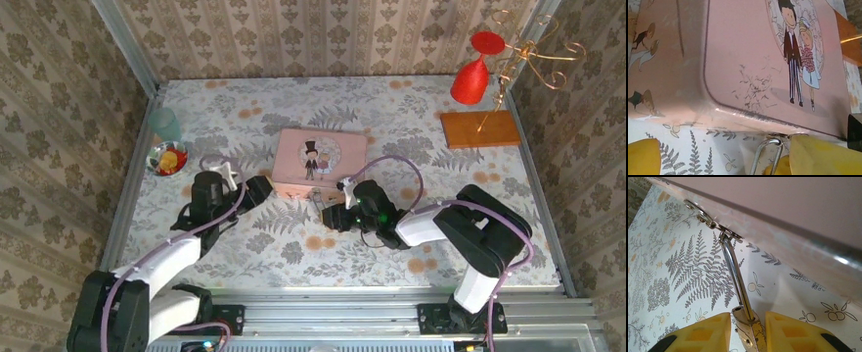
1. Is the pink tin at pixel [756, 2] within 5 cm of the gripper's line of approach? (Y/N)
Y
2. Project the fingertip-to-pink tin at pixel [756, 2] vector onto the approach axis: how long is it? Use a full sentence.
The remaining forward travel before the fingers are even with the pink tin at pixel [756, 2] is 11.2 cm.
